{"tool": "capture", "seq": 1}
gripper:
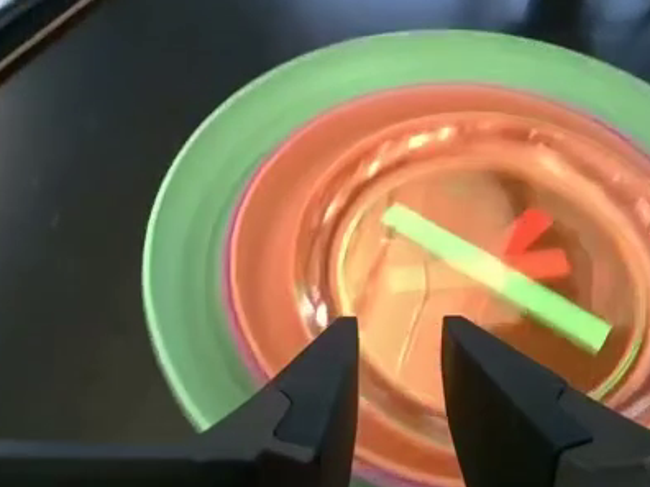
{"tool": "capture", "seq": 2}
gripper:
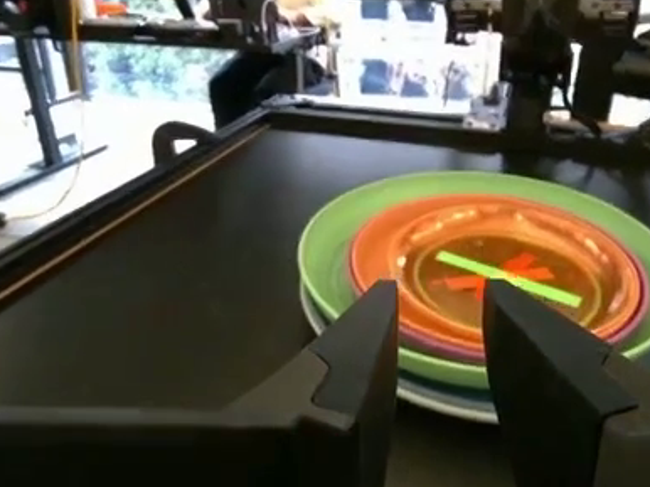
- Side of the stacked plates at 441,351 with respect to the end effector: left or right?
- right
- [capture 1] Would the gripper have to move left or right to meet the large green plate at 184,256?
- left
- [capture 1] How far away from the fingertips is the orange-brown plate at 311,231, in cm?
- approximately 10.9 cm
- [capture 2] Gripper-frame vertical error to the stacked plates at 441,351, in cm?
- 10.9 cm down
